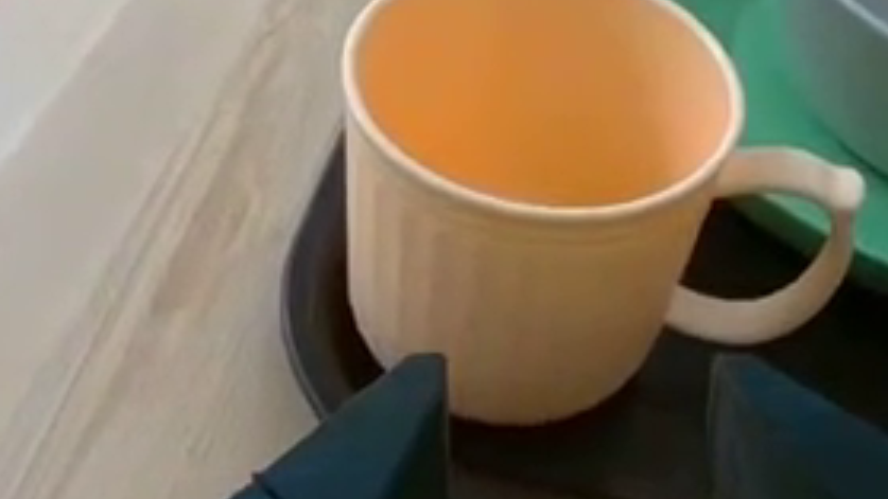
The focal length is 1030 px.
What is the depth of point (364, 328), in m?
0.25
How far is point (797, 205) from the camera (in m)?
0.27
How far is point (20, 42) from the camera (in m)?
0.35
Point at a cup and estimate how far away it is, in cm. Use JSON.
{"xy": [545, 160], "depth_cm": 27.9}
